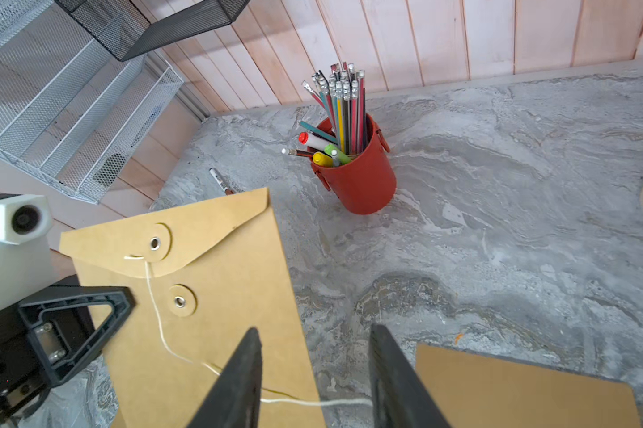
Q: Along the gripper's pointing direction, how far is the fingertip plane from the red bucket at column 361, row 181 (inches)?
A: 11.3
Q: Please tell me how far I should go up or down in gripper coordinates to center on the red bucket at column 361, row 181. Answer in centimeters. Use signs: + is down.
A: 9.7
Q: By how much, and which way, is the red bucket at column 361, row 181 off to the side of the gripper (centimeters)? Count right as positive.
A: 5.3
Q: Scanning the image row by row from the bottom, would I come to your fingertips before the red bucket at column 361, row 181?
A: yes
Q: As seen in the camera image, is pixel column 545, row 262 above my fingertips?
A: yes
